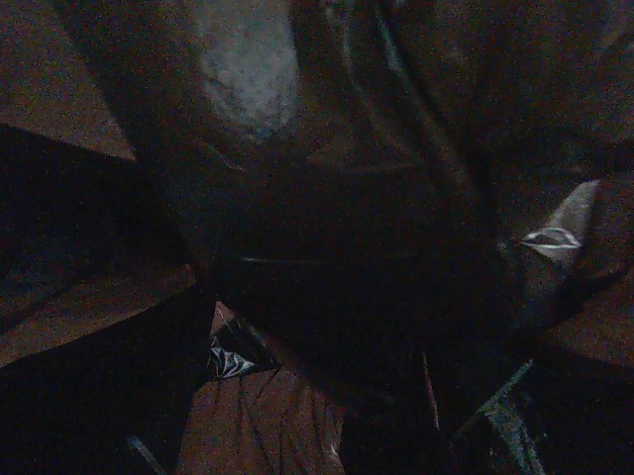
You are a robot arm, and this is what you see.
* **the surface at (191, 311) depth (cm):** 12
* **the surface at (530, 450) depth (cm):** 7
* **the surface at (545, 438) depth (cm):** 6
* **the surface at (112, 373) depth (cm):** 8
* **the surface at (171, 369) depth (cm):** 11
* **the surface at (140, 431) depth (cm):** 9
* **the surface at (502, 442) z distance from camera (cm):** 8
